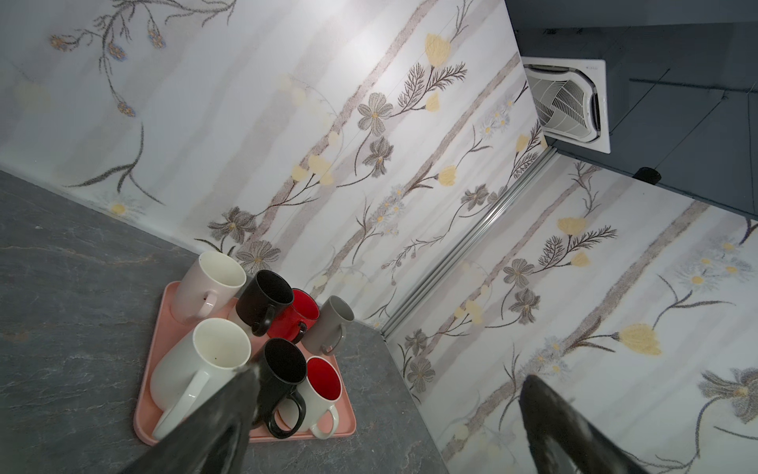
Right now, the white mug at (201, 362) is 338 millimeters from the gripper tips.
